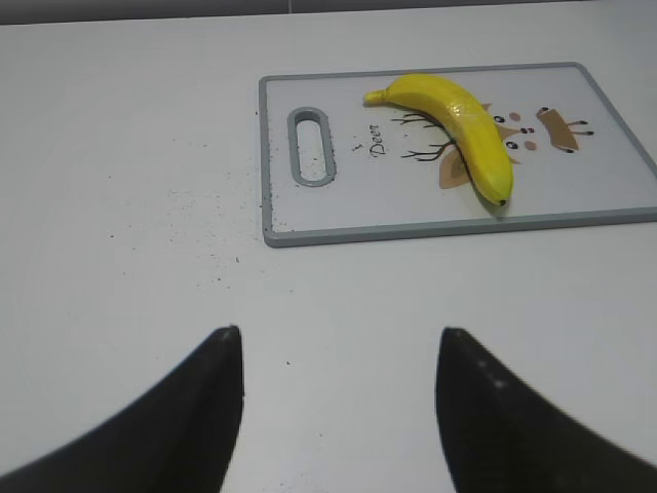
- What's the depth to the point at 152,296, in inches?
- The depth of the point at 152,296 is 15.2 in.
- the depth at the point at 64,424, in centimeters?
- From the lens, the point at 64,424 is about 32.6 cm away.
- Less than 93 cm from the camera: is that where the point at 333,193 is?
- Yes
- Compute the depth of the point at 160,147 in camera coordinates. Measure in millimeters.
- Seen from the camera, the point at 160,147 lies at a depth of 494 mm.
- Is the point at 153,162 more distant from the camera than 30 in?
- No
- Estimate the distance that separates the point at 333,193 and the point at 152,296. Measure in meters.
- The estimated distance from the point at 152,296 to the point at 333,193 is 0.172 m.
